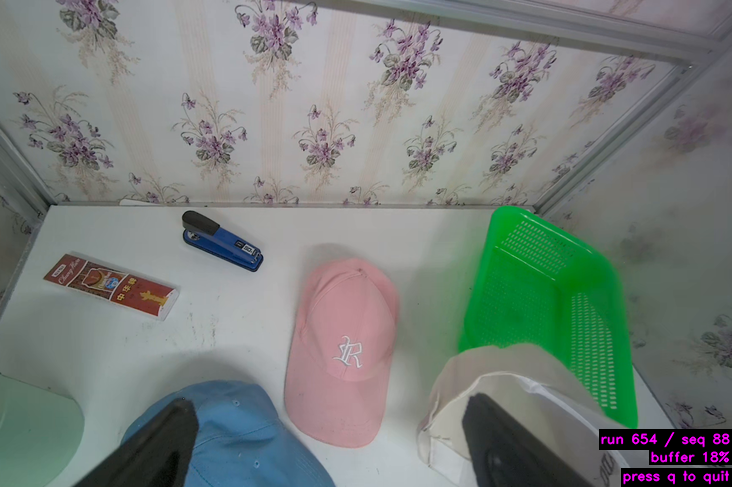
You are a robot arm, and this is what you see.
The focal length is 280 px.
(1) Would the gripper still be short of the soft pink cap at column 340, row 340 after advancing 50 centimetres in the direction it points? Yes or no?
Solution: No
